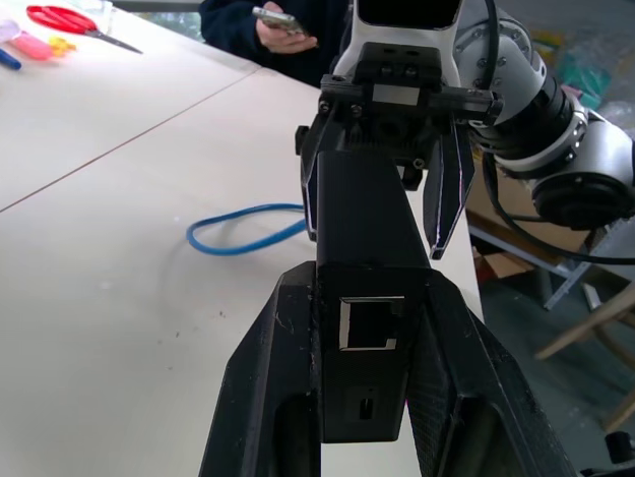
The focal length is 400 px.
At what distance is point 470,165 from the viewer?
0.488ft

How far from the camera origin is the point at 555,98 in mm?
246

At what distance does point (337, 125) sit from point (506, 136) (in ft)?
0.50

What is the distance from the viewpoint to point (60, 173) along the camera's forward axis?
0.32 m

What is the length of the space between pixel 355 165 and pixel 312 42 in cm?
69.0

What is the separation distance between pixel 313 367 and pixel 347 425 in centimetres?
3.9

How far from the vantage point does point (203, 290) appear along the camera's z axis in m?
0.28

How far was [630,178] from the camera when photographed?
0.850ft

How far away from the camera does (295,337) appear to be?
66mm

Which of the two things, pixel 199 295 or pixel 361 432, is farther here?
pixel 199 295

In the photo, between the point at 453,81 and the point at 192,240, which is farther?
the point at 192,240

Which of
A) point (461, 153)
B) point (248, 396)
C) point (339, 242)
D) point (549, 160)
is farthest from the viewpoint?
point (549, 160)

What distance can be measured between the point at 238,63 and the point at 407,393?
0.71 m

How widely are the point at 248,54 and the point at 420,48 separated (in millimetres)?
718

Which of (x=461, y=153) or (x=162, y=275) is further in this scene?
(x=162, y=275)

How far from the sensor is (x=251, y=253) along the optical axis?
318 millimetres

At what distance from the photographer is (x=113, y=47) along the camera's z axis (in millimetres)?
569

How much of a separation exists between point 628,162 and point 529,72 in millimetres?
97

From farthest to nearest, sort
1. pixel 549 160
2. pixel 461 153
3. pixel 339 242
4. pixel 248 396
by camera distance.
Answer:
pixel 549 160, pixel 461 153, pixel 339 242, pixel 248 396

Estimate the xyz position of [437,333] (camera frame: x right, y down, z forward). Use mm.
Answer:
(21, 16, 69)

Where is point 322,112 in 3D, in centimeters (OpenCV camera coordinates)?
(0.2, -5.2, 16.6)

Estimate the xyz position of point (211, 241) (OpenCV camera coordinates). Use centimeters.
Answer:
(-8.4, 0.2, 31.8)

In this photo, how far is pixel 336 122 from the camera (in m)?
0.16
